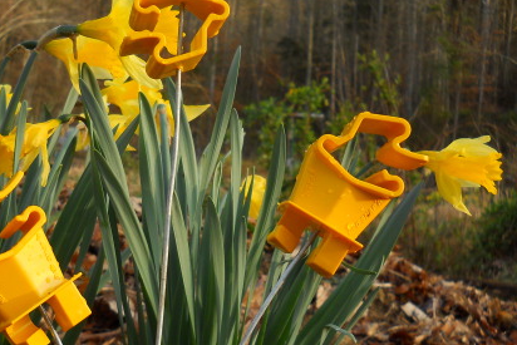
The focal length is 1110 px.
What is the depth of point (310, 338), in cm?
89.9
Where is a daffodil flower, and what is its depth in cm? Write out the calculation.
Position in the image: (111, 39)
Opposite edges: (67, 67), (171, 9)
Apparent size = sqrt((171 - 67)**2 + (67 - 9)**2) = 119 px
Actual size ~ 9.4 cm
Depth = focal length * actual size / apparent size = 1110 * 9.4 / 119 = 87.7 cm
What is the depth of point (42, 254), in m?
0.723
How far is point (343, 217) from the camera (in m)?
0.741
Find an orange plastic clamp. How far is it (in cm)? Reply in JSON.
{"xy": [10, 269], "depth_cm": 70.6}
